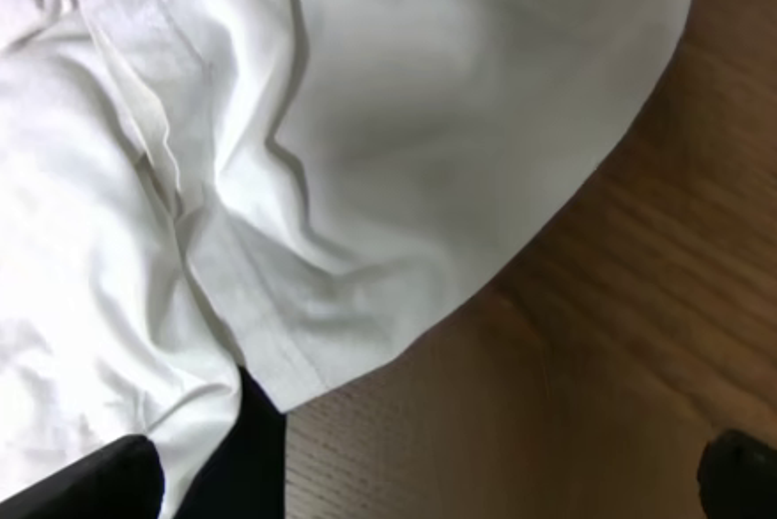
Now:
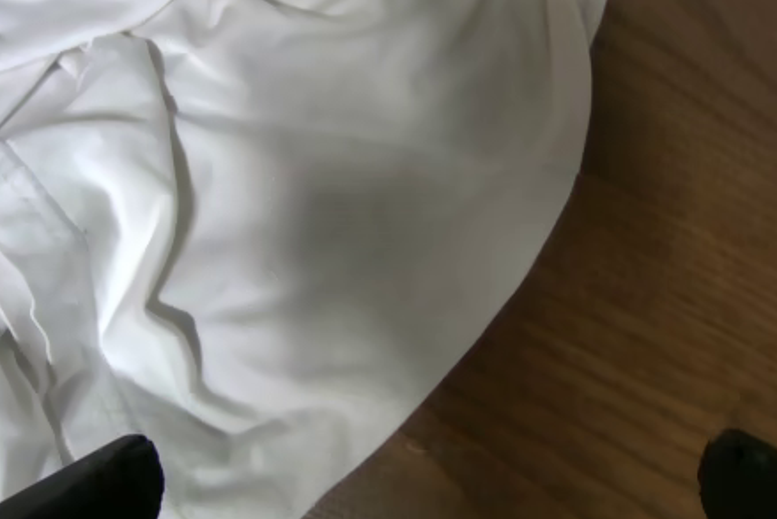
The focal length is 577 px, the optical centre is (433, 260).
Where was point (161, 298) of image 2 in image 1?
[277, 138]
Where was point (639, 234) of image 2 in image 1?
[733, 107]
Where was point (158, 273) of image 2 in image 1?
[275, 113]
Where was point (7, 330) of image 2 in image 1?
[145, 154]
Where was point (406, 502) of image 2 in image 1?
[493, 349]
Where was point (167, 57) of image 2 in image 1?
out of view
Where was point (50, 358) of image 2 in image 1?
[178, 187]
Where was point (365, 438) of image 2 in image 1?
[459, 286]
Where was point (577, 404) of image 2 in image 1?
[660, 269]
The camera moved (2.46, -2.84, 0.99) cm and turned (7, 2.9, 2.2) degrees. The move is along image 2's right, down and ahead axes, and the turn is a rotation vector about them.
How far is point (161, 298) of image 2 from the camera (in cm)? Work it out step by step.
Match in image 1: (277, 138)
Lens distortion: small
Corrected for the turn = (277, 138) rotated by (-7, -2.9, -2.2) degrees = (245, 215)
Shift in x = 245 - 161 = 84 px
Pixels from centre = 245 - 433 = -188 px
Depth = (focal length * move right - pixels from centre * move ahead) / shift = (577 * 2.46 - (-188) * 0.99) / 84 = (1419.42 - (-186.12)) / 84 = 1605.54 / 84 = 19.1 cm
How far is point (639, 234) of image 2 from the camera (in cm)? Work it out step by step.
Match in image 1: (733, 107)
Lens distortion: small
Corrected for the turn = (733, 107) rotated by (-7, -2.9, -2.2) degrees = (685, 173)
Shift in y = 173 - 234 = -61 px
Pixels from centre = 173 - 260 = -87 px
Depth = (focal length * move down - pixels from centre * move ahead) / shift = (577 * (-2.84) - (-87) * 0.99) / (-61) = (-1638.68 - (-86.13)) / (-61) = -1552.55 / (-61) = 25.5 cm
